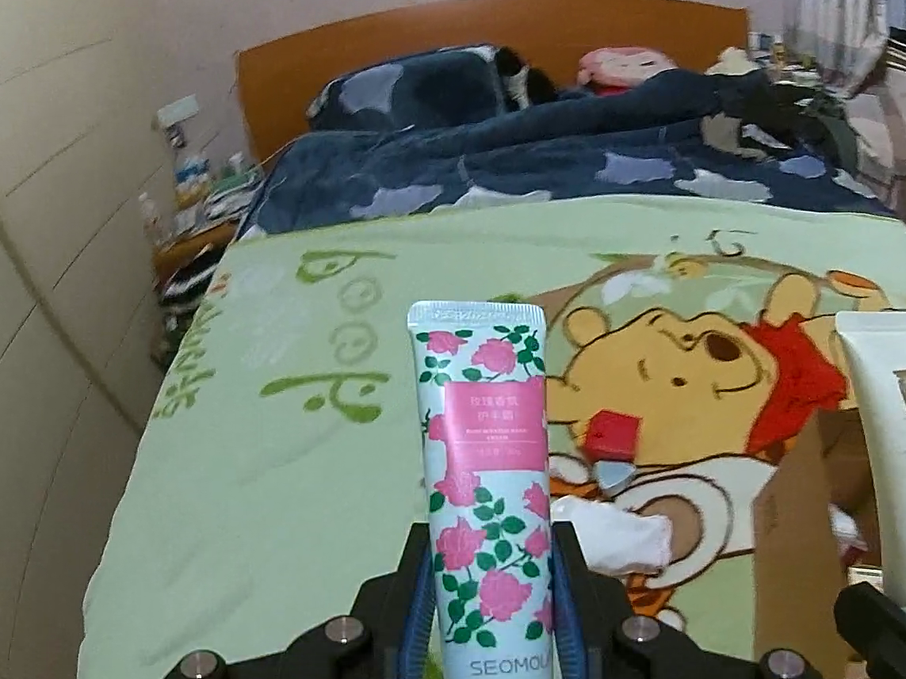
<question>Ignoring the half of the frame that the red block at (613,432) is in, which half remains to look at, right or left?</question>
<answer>Left</answer>
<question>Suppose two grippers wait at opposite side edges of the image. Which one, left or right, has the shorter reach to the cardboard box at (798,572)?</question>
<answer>Right</answer>
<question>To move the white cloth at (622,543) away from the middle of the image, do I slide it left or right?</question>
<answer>Right</answer>
